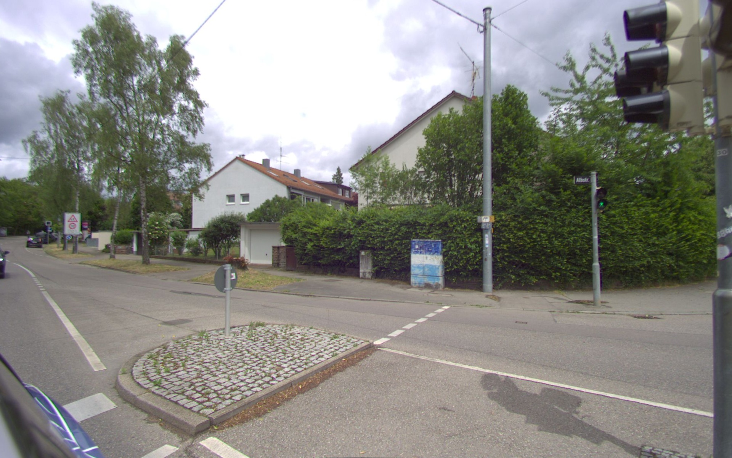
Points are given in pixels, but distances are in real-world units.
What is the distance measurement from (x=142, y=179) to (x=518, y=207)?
19.3 m

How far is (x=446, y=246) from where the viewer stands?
13.2 m

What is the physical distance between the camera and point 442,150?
1543cm

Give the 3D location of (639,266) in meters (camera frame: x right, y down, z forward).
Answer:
(8.77, 1.19, 11.95)

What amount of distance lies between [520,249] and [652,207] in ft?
14.6

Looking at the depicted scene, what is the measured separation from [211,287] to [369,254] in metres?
6.05

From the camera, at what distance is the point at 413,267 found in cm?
1353

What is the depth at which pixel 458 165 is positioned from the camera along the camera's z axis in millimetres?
15949

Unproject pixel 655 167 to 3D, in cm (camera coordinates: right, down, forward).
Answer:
(944, -188, 1217)

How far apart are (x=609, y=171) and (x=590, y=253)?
8.81 ft

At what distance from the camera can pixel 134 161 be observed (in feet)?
72.8

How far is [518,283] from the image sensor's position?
494 inches

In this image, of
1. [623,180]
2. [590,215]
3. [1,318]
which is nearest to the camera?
[1,318]

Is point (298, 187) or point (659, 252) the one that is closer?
point (659, 252)

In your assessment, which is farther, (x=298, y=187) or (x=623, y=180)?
(x=298, y=187)

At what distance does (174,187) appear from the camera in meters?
23.1

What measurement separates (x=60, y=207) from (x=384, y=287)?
1499 inches

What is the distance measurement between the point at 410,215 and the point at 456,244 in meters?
1.92

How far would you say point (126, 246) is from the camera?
4174 centimetres

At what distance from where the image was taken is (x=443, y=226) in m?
13.2

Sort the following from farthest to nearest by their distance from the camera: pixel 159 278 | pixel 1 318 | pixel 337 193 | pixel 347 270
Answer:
pixel 337 193 > pixel 159 278 > pixel 347 270 > pixel 1 318

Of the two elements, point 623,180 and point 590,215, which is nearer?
point 590,215

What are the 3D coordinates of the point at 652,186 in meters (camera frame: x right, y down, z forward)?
(9.66, -1.34, 12.56)
